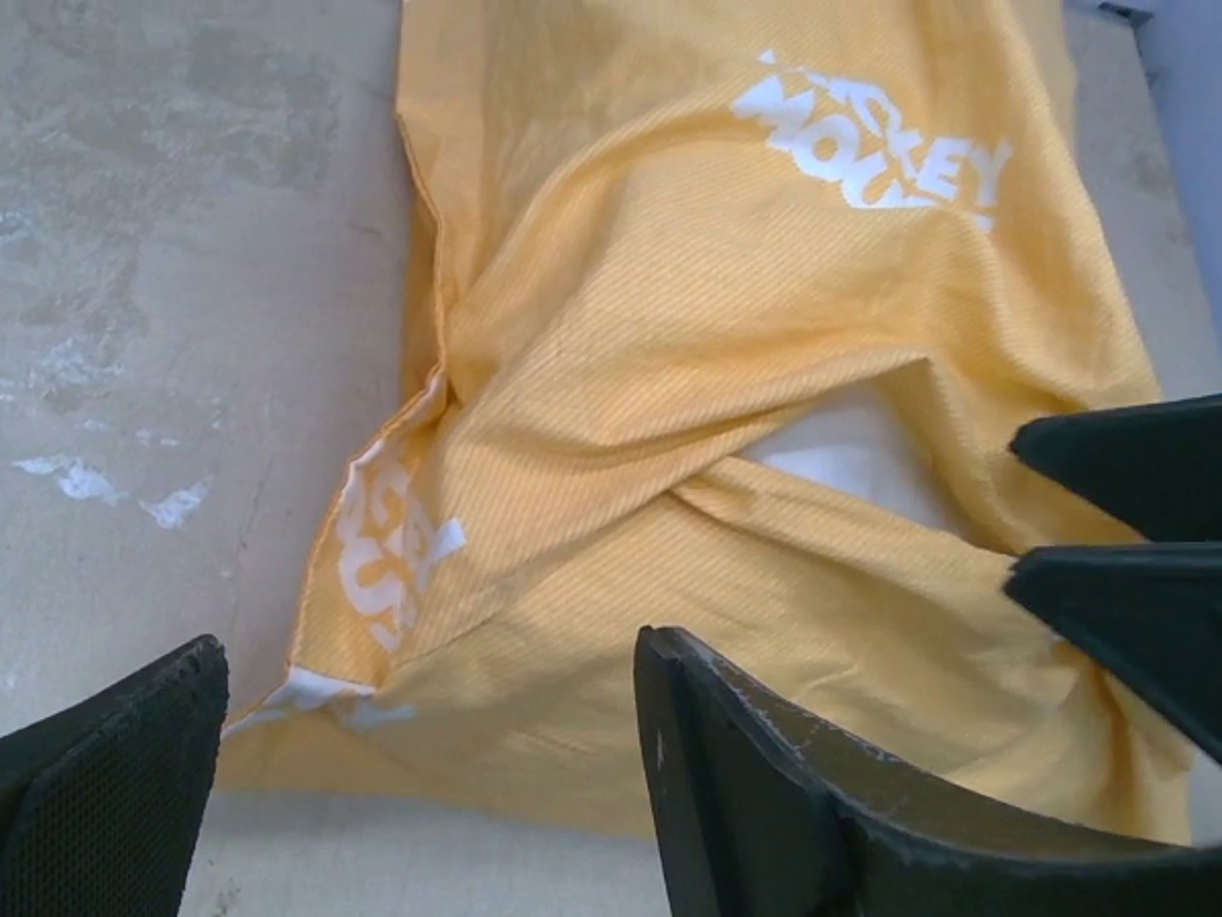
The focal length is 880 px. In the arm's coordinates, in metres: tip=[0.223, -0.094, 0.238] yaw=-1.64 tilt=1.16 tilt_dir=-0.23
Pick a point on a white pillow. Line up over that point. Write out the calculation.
White pillow: at (858, 447)
Spot straight below the gripper: (321, 687)
Offset right in the picture: about 0.166 m
Offset up in the picture: about 0.080 m
Picture right, in the arm's axes = (cos(yaw), sin(yaw)) = (cos(-1.64), sin(-1.64)) = (-0.069, -0.998)
Picture up, in the arm's axes = (-sin(yaw), cos(yaw)) = (0.998, -0.069)
Move = offset right * picture right + offset up * picture up = 0.166 * (-0.069, -0.998) + 0.080 * (0.998, -0.069) = (0.068, -0.171) m
Target = tip + move = (0.223, -0.094) + (0.068, -0.171) = (0.291, -0.265) m
Distance to move = sqrt(0.068^2 + (-0.171)^2) = 0.184 m
Lined up before the move (within 0.02 m)? 0.184 >= 0.02, so no
